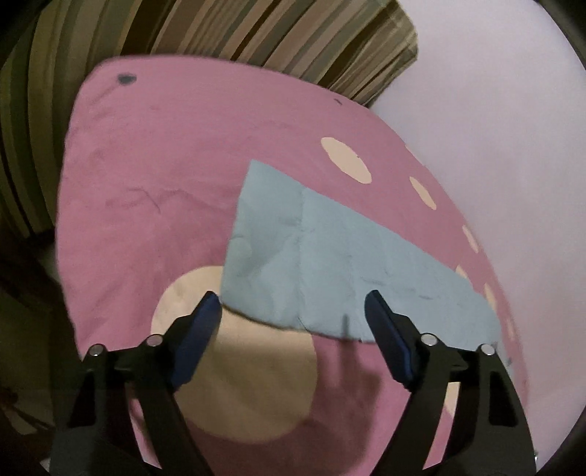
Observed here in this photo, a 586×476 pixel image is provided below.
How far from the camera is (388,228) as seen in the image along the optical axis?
0.30 meters

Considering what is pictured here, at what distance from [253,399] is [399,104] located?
115.5 cm

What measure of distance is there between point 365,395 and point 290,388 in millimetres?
71

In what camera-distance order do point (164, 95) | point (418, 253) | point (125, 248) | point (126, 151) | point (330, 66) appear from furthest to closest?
1. point (330, 66)
2. point (418, 253)
3. point (164, 95)
4. point (126, 151)
5. point (125, 248)

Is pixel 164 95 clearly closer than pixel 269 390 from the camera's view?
No

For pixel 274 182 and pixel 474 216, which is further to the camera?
pixel 474 216

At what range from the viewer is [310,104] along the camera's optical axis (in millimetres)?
461

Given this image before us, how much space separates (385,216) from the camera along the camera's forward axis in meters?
0.32

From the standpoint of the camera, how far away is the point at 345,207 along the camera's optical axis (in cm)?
24.9

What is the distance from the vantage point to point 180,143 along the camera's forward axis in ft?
0.62

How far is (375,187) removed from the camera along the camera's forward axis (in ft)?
1.18

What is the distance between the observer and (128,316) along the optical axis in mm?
95

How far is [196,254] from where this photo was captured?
0.14 metres

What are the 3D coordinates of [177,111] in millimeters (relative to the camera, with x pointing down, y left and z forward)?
(-150, 138, 213)

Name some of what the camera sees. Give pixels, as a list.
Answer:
- striped curtain (182, 33)

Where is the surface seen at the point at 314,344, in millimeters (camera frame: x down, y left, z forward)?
(78, -16, 150)

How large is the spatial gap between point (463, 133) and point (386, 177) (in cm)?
66.5

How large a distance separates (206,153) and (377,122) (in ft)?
2.69
